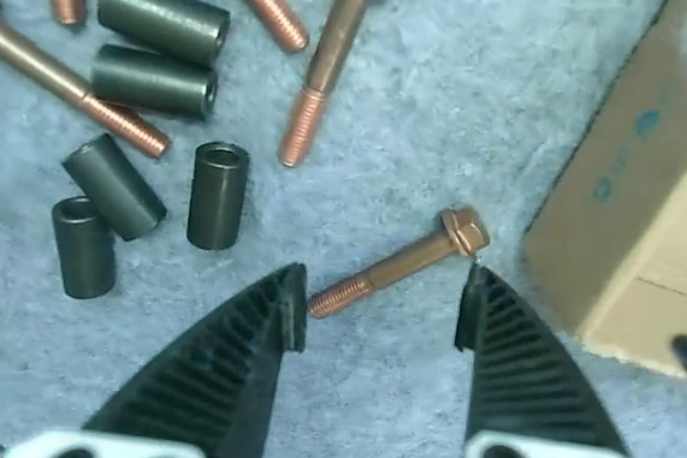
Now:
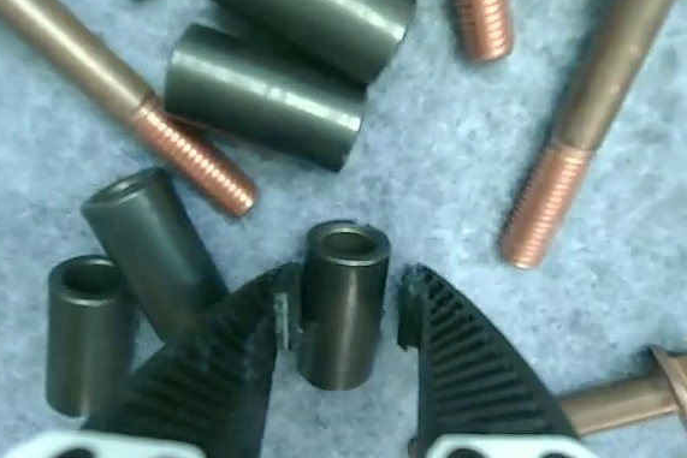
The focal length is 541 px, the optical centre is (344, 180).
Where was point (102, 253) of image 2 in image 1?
[83, 193]
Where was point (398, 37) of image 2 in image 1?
[216, 35]
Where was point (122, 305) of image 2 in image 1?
[100, 226]
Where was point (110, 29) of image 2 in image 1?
[62, 52]
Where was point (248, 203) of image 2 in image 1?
[161, 148]
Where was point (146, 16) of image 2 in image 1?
[81, 41]
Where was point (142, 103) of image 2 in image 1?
[85, 95]
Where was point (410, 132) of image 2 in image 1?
[254, 88]
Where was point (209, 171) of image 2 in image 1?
[133, 130]
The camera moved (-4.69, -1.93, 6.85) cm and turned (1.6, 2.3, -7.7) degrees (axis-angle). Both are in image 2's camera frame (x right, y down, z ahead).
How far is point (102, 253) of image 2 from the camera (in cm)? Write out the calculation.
In image 1: (83, 193)
Lens distortion: small
With the camera's turn undone = (83, 193) rotated by (-1.6, -2.3, 7.7) degrees = (55, 171)
Parallax in y = 171 − 253 = -82 px
Pixels from centre = 171 − 180 = -9 px
Depth = (focal length × move down − pixels from centre × move ahead) / parallax = (541 × (-1.93) − (-9) × 6.85) / (-82) = (-1044.13 − (-61.65)) / (-82) = -982.48 / (-82) = 12.0 cm
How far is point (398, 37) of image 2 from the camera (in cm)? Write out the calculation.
In image 1: (216, 35)
Lens distortion: small
With the camera's turn undone = (216, 35) rotated by (-1.6, -2.3, 7.7) degrees = (214, 32)
Parallax in x = 214 − 398 = -184 px
Pixels from centre = 214 − 344 = -130 px
Depth = (focal length × move right − pixels from centre × move ahead) / parallax = (541 × (-4.69) − (-130) × 6.85) / (-184) = (-2537.29 − (-890.5)) / (-184) = -1646.79 / (-184) = 8.9 cm
